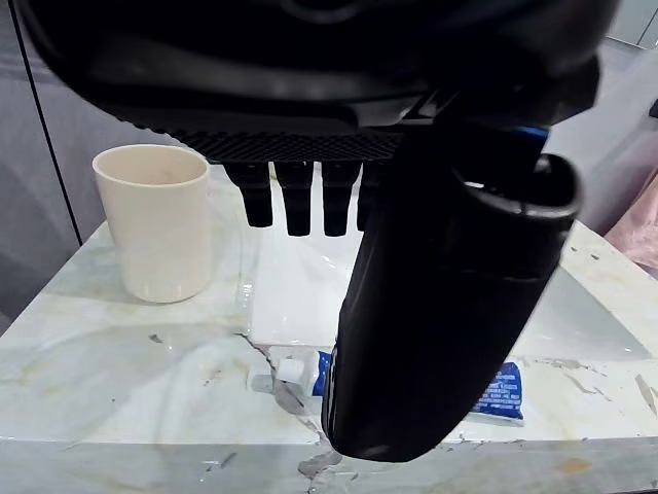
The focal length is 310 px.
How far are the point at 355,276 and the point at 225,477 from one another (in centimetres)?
22.5

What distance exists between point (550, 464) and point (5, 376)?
16.78 inches

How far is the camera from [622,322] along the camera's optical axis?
38.6cm

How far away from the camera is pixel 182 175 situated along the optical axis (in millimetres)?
293

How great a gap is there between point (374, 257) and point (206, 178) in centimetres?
24.7

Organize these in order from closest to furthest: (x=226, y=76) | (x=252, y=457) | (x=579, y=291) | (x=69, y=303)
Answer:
(x=226, y=76), (x=252, y=457), (x=69, y=303), (x=579, y=291)

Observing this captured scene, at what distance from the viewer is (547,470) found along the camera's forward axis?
265mm

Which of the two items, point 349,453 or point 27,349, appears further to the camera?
point 27,349

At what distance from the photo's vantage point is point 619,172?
752 millimetres

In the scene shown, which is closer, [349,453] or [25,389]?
[349,453]

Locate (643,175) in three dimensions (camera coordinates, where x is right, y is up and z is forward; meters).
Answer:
(0.731, 0.203, 0.763)

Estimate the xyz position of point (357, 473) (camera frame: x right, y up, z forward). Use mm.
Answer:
(9, -162, 236)

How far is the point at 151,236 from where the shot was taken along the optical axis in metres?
0.261

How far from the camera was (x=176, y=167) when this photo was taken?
0.291 meters

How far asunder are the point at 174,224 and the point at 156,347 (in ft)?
0.338

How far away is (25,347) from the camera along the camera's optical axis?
0.239 m

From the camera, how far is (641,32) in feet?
1.854

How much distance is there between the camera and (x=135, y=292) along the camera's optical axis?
0.951 feet

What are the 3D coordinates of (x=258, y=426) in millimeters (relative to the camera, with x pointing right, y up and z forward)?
(-60, -117, 219)

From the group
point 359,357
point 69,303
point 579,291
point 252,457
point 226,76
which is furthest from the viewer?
point 579,291

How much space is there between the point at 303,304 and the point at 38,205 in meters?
0.642

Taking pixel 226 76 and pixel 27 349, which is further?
pixel 27 349

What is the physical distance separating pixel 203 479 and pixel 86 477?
7.6 centimetres
